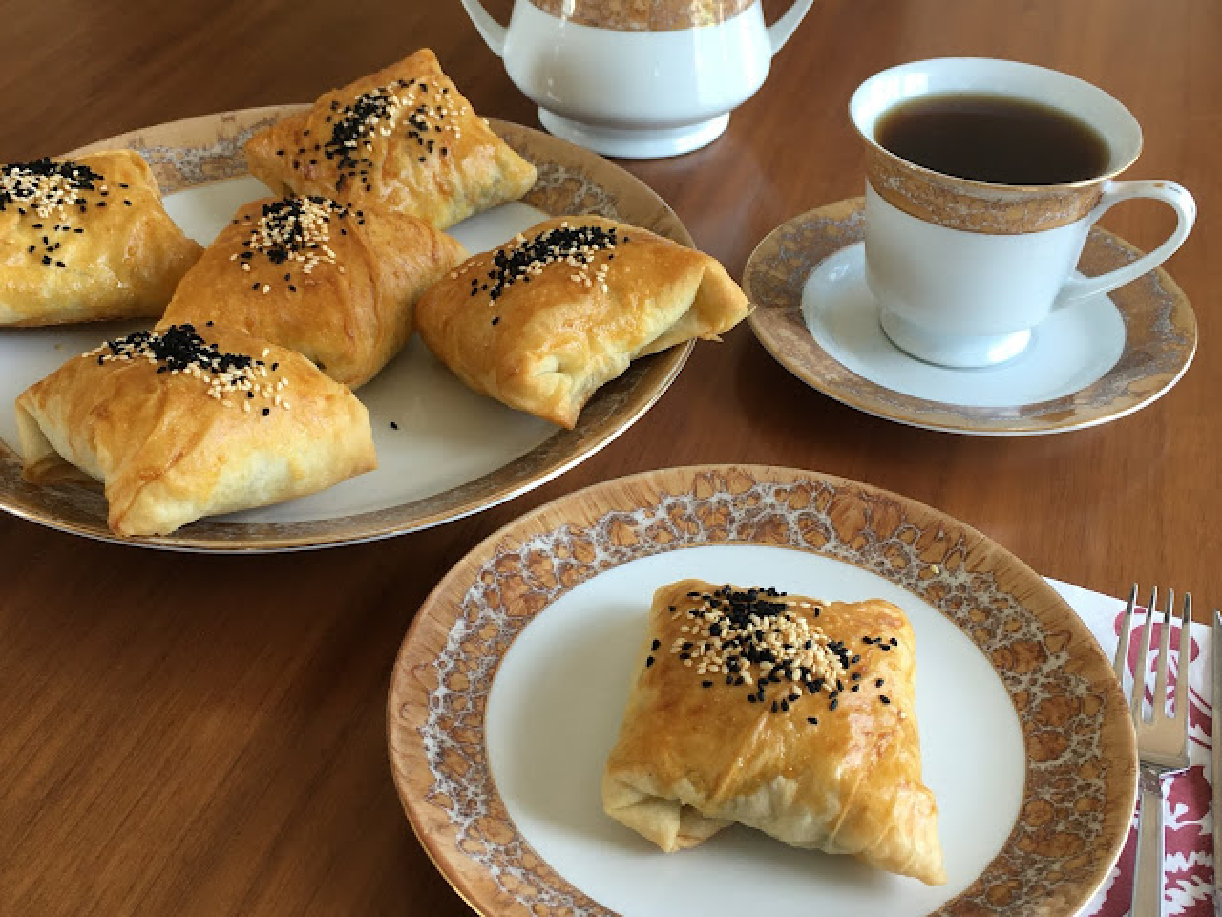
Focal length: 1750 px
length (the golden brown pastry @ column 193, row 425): 10cm
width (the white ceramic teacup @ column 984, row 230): 9cm
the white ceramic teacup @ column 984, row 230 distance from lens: 53cm
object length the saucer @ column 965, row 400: 14cm
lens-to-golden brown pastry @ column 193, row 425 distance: 48cm
